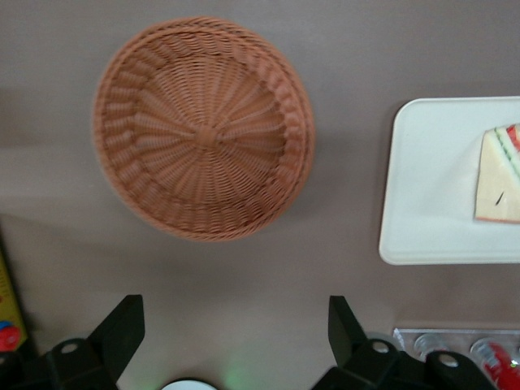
Please work out how wide the basket is. Answer in a sentence.
Answer: The width of the basket is 28.7 cm.
What distance is the basket from the camera at? Answer in a sentence.
Answer: In camera coordinates, the basket has a depth of 44.3 cm.
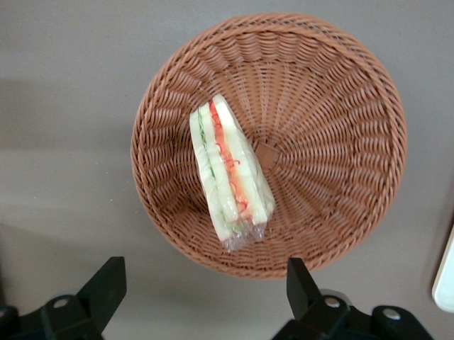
What distance is the basket from the camera at? Answer in a sentence.
Answer: In camera coordinates, the basket has a depth of 31.2 cm.
